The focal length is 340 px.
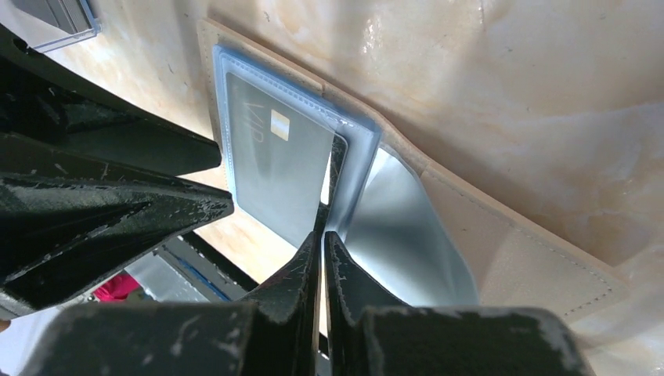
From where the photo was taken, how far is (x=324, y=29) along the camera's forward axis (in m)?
0.102

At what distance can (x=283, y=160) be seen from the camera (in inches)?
5.40

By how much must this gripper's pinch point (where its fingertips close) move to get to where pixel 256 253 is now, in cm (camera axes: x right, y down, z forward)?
(-5.2, 2.6, 10.0)

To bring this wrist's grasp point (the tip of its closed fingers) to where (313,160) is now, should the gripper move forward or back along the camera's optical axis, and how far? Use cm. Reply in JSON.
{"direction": "back", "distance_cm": 2.3}

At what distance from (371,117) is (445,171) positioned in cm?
2.8

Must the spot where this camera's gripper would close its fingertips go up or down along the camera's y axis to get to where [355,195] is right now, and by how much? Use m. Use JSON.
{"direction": "up", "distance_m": 0.019}

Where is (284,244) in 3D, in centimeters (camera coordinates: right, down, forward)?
(-2.9, 3.3, 20.8)

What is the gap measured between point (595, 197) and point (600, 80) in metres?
0.030

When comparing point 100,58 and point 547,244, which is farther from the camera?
point 100,58

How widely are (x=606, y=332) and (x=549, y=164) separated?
6.1cm

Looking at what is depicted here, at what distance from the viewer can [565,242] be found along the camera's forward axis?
0.093 metres

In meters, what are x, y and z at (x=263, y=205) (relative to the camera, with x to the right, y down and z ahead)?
(-0.035, 0.008, 0.170)

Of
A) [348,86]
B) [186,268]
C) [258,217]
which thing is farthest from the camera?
[186,268]

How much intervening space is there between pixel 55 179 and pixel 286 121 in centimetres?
7.3

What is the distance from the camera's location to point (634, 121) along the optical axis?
2.73 inches

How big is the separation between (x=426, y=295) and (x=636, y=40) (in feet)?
0.335

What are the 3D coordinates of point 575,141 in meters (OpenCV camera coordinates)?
(0.057, -0.011, 0.078)

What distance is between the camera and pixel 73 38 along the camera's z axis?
0.613 feet

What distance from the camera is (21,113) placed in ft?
0.397

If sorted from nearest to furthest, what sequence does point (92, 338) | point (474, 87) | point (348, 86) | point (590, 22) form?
point (92, 338) < point (590, 22) < point (474, 87) < point (348, 86)

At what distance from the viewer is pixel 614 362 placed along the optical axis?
108 millimetres

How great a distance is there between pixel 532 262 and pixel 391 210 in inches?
1.82

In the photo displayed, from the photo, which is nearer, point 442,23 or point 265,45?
point 442,23

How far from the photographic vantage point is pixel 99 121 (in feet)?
0.437

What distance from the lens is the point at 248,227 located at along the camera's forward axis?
0.230 metres

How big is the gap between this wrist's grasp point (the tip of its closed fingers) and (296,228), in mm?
20
